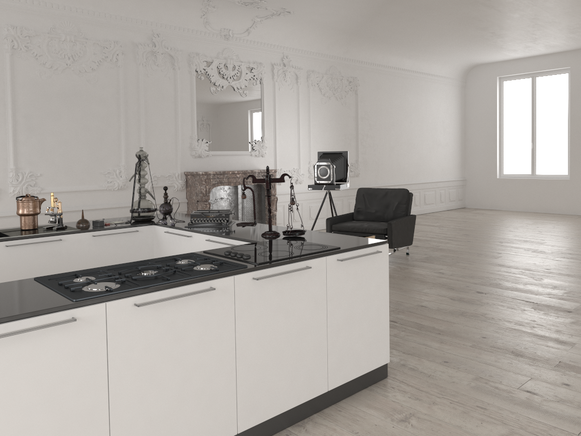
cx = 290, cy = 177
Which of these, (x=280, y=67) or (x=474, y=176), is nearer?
(x=280, y=67)

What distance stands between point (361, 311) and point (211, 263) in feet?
3.31

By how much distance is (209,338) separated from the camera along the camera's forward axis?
2.29 meters

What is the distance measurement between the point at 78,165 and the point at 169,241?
329 cm

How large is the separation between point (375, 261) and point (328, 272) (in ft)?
1.39

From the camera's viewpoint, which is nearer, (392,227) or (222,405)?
(222,405)

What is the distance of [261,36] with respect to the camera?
8.76 metres

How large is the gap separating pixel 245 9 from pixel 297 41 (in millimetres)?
1542

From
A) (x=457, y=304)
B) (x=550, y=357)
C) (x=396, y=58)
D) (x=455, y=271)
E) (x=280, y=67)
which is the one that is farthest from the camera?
(x=396, y=58)

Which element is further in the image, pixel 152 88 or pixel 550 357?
pixel 152 88

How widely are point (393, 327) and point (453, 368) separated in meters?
0.85

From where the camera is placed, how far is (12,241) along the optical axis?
3.57m

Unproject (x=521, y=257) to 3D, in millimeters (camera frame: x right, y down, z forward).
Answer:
(3200, 1101, 6942)

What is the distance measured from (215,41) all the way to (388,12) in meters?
2.90

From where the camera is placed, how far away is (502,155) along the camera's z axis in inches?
516

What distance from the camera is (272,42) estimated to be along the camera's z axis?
29.4 feet

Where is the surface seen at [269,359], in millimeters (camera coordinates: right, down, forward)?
(-105, 915, 2535)

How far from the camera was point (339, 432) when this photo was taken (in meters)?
2.59

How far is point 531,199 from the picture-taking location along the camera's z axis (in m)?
12.5

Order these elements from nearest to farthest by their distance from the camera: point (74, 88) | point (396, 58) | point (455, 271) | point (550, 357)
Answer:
point (550, 357)
point (455, 271)
point (74, 88)
point (396, 58)

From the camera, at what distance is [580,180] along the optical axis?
38.2ft

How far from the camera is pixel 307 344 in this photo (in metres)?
2.72

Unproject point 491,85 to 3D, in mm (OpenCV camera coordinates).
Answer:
(5241, -2413, 13106)
